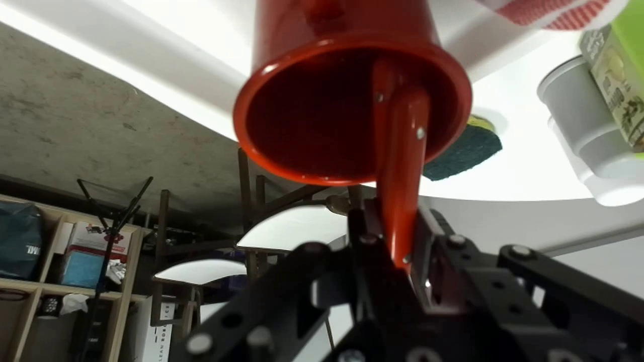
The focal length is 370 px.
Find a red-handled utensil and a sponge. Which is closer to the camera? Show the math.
Red-handled utensil: at (405, 176), depth ≈ 13.3 cm
Sponge: at (463, 153), depth ≈ 27.9 cm
Compare the depths: 13.3 < 27.9
Closer: red-handled utensil
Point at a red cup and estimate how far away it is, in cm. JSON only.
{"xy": [282, 166], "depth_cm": 16.5}
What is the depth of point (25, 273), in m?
1.661
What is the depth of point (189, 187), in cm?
189.4
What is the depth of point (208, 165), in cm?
173.0
